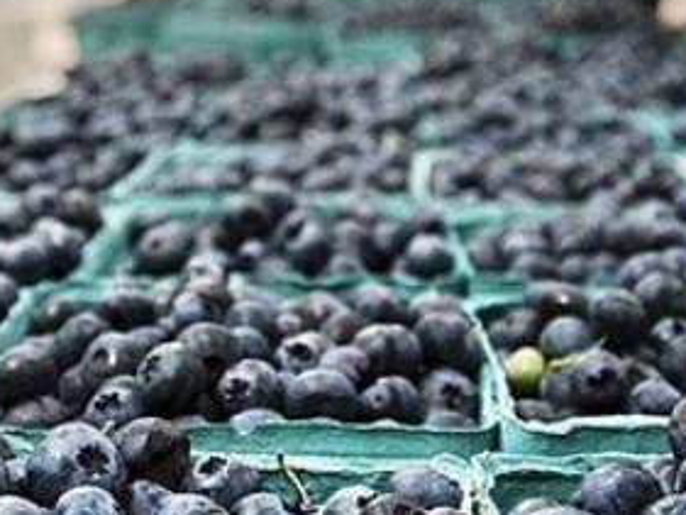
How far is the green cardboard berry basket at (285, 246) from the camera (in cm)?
45.8
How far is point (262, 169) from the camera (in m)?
0.564
